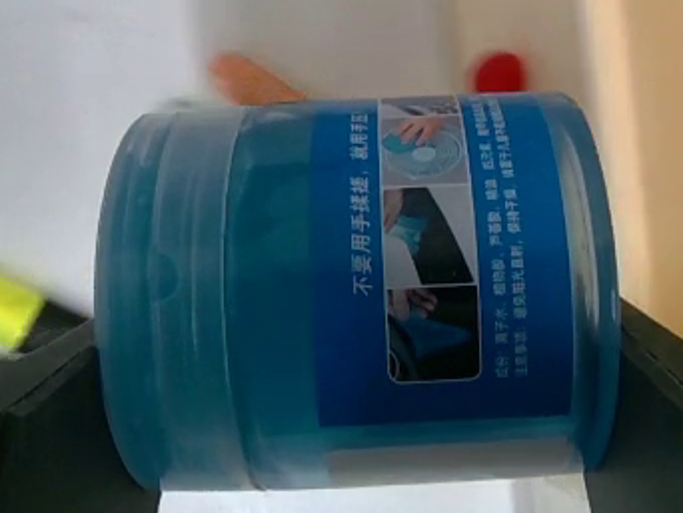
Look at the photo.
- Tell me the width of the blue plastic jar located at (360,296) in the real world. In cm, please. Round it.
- roughly 7 cm
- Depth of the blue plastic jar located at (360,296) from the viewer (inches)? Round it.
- roughly 4 in
